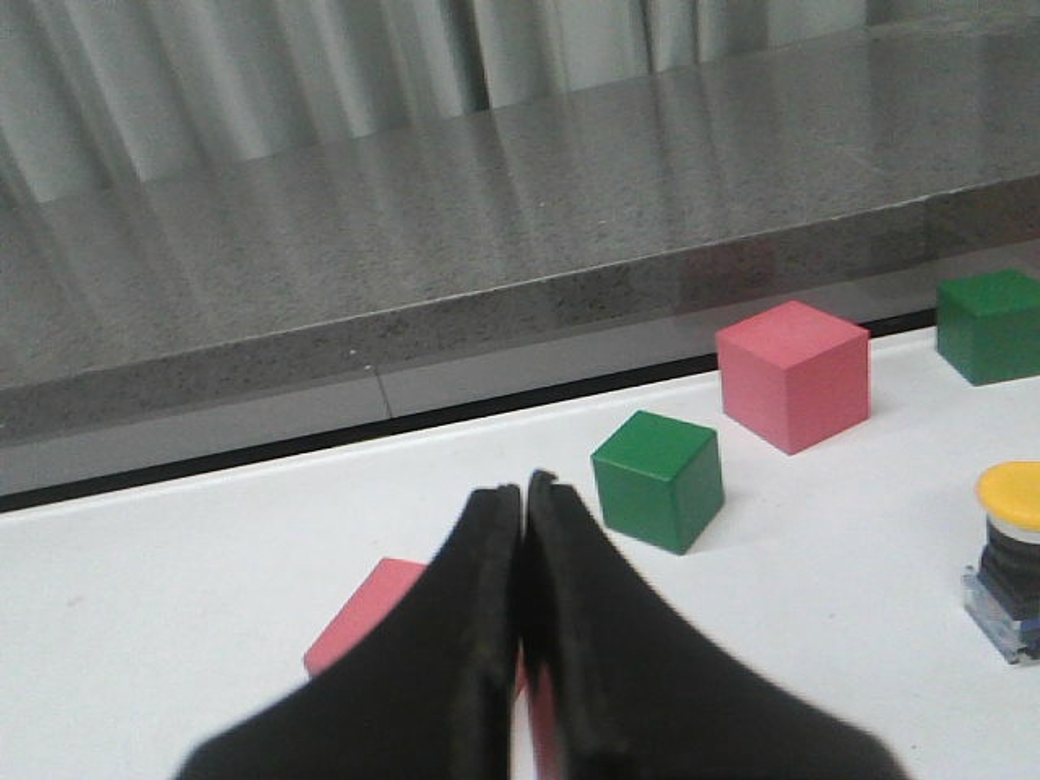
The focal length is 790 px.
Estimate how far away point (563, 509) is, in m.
0.110
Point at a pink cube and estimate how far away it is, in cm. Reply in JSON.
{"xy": [792, 361], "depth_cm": 43.9}
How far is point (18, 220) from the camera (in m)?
1.038
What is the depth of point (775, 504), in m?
0.429
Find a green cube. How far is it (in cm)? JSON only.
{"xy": [658, 470], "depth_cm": 39.4}
